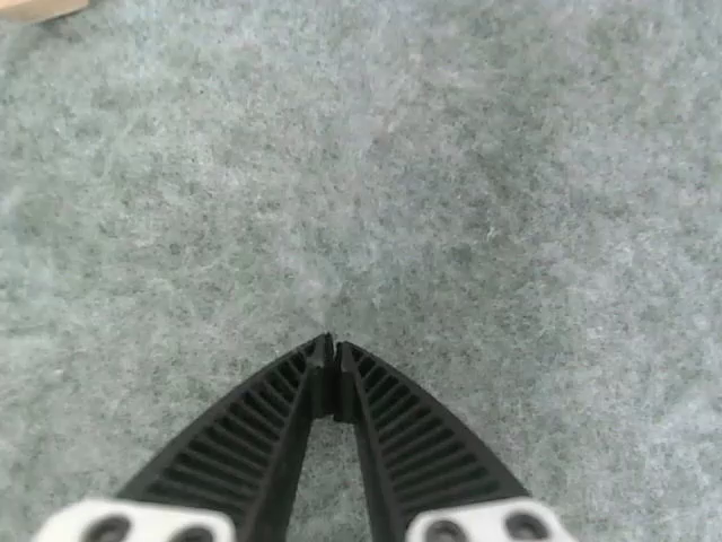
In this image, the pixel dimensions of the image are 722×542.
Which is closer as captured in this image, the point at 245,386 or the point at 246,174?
the point at 245,386

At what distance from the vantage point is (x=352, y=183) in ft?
0.450

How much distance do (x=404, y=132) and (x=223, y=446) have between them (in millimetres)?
91

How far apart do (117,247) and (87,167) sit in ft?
0.074

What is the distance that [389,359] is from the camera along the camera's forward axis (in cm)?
13.3

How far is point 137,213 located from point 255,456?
0.074 m

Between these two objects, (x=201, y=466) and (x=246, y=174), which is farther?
(x=246, y=174)

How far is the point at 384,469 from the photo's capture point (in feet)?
0.278

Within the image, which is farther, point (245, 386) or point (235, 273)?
point (235, 273)

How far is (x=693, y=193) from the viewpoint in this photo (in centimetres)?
14.2

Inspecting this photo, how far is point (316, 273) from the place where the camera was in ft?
0.440

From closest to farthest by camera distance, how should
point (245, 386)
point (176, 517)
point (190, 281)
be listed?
point (176, 517), point (245, 386), point (190, 281)

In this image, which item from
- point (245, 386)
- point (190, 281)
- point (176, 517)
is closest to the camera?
point (176, 517)

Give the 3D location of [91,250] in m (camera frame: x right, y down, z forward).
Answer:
(-0.067, -0.004, 0.131)

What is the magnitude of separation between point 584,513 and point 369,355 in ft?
0.232

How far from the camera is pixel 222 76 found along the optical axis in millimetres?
138

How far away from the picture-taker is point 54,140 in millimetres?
134

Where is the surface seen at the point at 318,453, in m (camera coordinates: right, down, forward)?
(-0.009, 0.047, 0.126)

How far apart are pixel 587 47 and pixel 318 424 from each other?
0.414ft

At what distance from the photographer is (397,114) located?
0.140 meters

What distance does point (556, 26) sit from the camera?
145 mm

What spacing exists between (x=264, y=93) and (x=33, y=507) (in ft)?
0.390

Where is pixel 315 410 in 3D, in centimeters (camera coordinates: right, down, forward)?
(-0.9, 3.3, 11.6)
